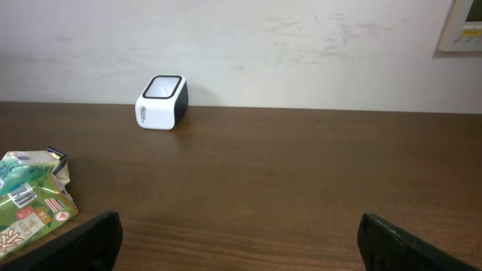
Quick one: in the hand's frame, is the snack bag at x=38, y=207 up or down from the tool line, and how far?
13.0 centimeters down
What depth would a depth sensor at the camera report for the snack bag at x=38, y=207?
29.1 centimeters
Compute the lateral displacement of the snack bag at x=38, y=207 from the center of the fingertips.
24.3 centimeters left
